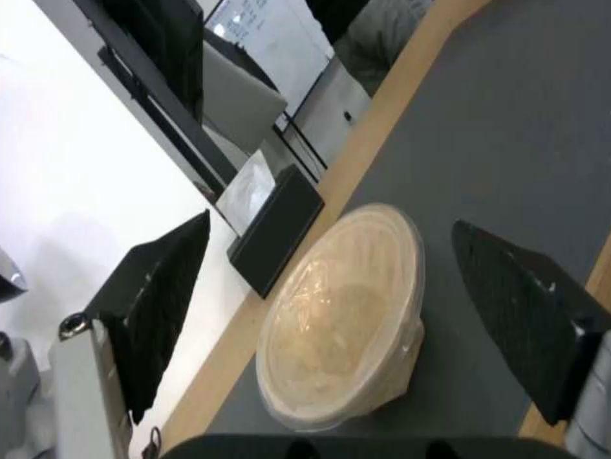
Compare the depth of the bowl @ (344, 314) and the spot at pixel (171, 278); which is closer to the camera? The spot at pixel (171, 278)
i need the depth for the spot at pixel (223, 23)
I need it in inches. About 100.6 inches
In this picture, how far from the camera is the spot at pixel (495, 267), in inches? About 3.8 inches
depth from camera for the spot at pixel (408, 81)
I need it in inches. About 25.4 inches
